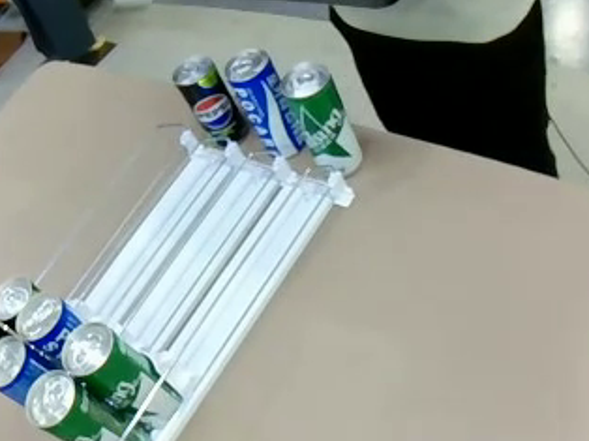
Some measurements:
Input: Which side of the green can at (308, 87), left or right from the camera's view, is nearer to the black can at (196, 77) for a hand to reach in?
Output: left
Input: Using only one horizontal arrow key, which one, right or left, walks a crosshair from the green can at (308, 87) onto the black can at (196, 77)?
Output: left
